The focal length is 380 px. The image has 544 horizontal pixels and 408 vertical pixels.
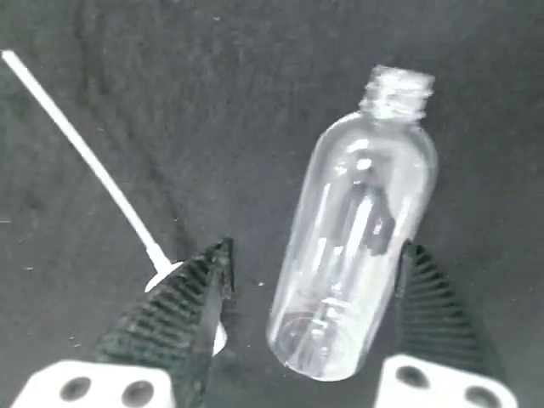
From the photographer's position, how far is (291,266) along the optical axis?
0.167 m

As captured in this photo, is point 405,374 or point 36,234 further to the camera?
point 36,234

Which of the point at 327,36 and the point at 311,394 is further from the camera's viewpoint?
the point at 311,394

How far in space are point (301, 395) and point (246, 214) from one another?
0.343 feet

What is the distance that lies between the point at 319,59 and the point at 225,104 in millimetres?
38

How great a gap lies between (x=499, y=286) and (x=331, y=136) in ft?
0.347

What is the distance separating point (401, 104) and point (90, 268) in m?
0.147

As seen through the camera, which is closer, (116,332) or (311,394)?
(116,332)

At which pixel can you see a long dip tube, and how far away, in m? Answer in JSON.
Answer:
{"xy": [82, 149], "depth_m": 0.149}

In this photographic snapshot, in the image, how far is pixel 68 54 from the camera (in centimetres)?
13.9

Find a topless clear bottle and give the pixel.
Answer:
[357, 229]

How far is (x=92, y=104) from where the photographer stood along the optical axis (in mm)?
146

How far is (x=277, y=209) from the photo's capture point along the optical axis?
16.1 cm

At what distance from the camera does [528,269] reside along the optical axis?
17.2 centimetres

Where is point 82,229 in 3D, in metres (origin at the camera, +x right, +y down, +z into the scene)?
(-0.079, 0.013, 0.165)

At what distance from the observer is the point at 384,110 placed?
0.478 feet

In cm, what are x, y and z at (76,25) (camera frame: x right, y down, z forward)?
(-6.7, -6.1, 13.5)

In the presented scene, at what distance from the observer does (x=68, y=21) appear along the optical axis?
0.443 ft

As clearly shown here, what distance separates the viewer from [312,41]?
0.450 feet
